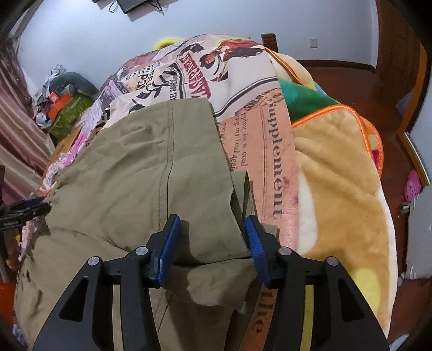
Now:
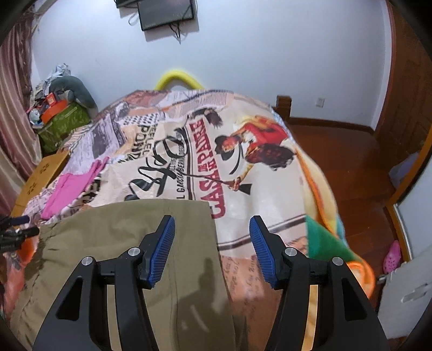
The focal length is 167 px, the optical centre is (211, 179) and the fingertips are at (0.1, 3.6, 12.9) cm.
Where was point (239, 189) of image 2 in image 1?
[221, 80]
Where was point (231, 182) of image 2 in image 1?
[215, 78]
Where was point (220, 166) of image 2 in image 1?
[205, 73]
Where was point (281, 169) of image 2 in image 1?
[251, 56]
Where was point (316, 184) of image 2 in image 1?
[287, 64]
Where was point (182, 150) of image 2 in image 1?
[176, 77]
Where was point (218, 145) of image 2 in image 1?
[202, 62]
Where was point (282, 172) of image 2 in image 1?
[252, 58]
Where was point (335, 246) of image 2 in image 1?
[312, 94]
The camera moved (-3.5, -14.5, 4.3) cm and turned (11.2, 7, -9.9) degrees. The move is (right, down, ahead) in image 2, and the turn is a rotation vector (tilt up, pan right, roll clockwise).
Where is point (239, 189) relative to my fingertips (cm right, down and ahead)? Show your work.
Match in image 1: (221, 80)
Lens distortion: too large to triangulate
Estimated depth ≈ 26.9 cm
Right of the camera = (x − centre x) × depth / focal length = (239 − 211) × 26.9 / 167 = 4.5 cm
Down from the camera = (y − centre y) × depth / focal length = (189 − 179) × 26.9 / 167 = 1.6 cm
Offset = (right, down, depth) − fingertips = (4.5, 1.6, 26.9) − (0.1, 3.6, 12.9) = (4.4, -2.0, 14.0) cm
If I closed now, would that point be between the fingertips? no
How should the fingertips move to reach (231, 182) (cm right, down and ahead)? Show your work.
Match in image 1: (215, 78)
Lens distortion: too large to triangulate
Estimated depth ≈ 28.4 cm
Right of the camera = (x − centre x) × depth / focal length = (231 − 211) × 28.4 / 167 = 3.4 cm
Down from the camera = (y − centre y) × depth / focal length = (182 − 179) × 28.4 / 167 = 0.5 cm
Offset = (right, down, depth) − fingertips = (3.4, 0.5, 28.4) − (0.1, 3.6, 12.9) = (3.3, -3.1, 15.5) cm
If I closed now, would that point be between the fingertips? no
